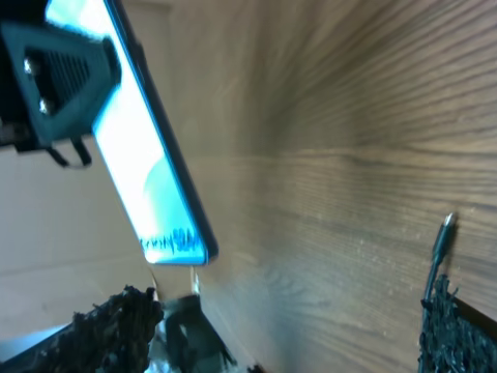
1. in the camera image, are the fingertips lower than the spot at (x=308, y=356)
No.
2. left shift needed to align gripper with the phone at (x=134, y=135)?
yes
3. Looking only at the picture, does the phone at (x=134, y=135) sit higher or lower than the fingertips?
In the picture, the phone at (x=134, y=135) appears higher than the fingertips.
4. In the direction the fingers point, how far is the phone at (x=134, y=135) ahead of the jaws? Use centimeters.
About 9 cm along the axis.
